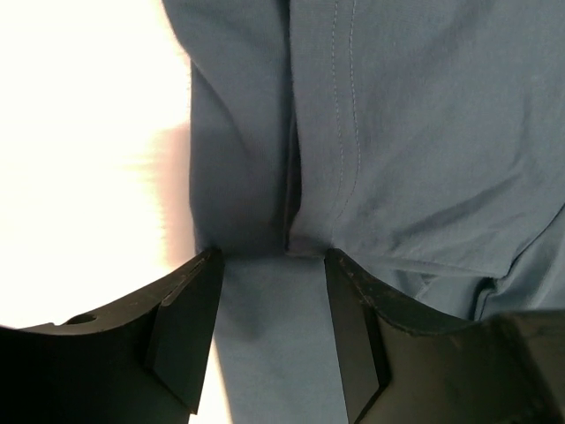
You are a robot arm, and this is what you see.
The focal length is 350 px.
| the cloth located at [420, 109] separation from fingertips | 8cm. |
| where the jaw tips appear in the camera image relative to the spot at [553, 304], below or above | Above. |
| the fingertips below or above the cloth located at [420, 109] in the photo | Below. |
